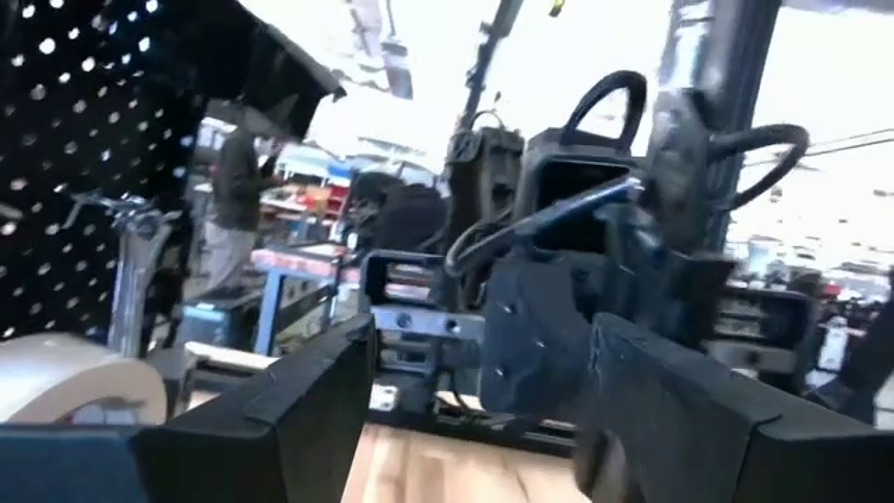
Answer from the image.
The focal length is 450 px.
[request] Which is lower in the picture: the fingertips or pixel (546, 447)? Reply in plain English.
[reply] Pixel (546, 447) is lower in the picture.
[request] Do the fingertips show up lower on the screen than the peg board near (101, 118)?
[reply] Yep.
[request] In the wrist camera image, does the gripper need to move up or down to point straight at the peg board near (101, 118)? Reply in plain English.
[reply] As shown by the wrist cam, the gripper reaches the peg board in aim by moving up.
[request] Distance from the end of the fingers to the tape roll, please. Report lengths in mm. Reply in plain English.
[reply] The tape roll sits 179mm from the gripper's fingertips.
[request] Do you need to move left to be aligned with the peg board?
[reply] Yep
